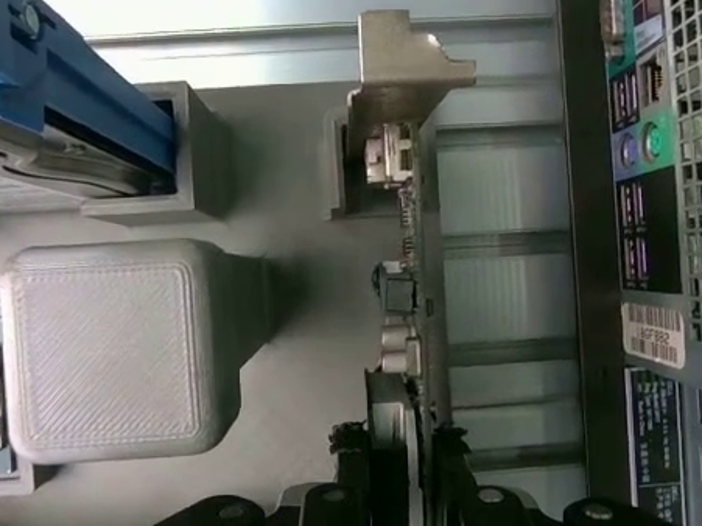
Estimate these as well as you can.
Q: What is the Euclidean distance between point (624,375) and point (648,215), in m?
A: approx. 0.059 m
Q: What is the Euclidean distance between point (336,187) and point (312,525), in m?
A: approx. 0.108 m
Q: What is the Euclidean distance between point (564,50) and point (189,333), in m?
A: approx. 0.180 m
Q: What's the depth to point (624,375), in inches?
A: approx. 8.3 in
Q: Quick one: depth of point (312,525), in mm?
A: approx. 94 mm
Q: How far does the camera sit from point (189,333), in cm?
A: approx. 7.9 cm
